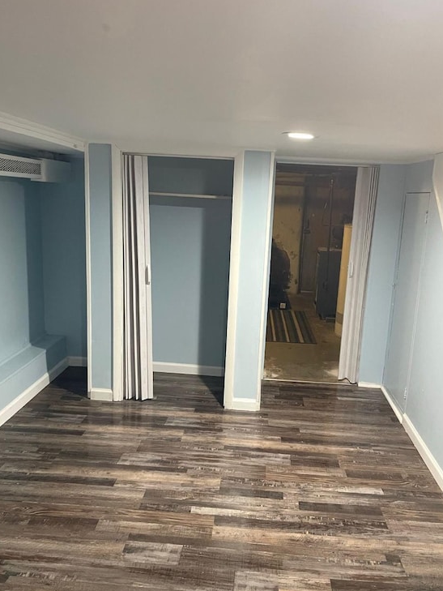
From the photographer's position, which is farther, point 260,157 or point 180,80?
point 260,157

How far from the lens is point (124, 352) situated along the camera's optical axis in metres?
4.30

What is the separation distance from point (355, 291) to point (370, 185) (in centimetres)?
98

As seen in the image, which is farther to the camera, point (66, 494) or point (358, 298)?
point (358, 298)

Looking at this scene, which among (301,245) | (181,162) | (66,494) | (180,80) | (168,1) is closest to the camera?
(168,1)

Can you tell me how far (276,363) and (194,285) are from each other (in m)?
1.34

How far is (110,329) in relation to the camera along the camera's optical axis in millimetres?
4223

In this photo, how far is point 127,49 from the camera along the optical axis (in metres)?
1.24

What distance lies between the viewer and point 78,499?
294cm

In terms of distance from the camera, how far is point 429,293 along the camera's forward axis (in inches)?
143

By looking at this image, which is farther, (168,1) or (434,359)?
(434,359)

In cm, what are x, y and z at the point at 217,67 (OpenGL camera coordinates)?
(-1, 61, -136)

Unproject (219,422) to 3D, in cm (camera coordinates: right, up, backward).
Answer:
(-2, -101, -400)

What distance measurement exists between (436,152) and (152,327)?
2920mm

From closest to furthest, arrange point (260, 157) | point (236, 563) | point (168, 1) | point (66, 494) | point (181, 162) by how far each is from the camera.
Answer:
point (168, 1)
point (236, 563)
point (66, 494)
point (260, 157)
point (181, 162)

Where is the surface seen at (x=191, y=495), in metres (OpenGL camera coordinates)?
(-0.18, -1.20, -3.02)

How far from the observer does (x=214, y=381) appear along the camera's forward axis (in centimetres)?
485

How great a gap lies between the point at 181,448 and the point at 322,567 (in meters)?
1.37

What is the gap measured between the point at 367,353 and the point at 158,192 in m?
2.48

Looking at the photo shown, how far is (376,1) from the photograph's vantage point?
873 mm

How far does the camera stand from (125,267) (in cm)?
415

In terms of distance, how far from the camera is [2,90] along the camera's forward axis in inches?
72.6

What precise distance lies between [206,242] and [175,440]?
1.89 metres
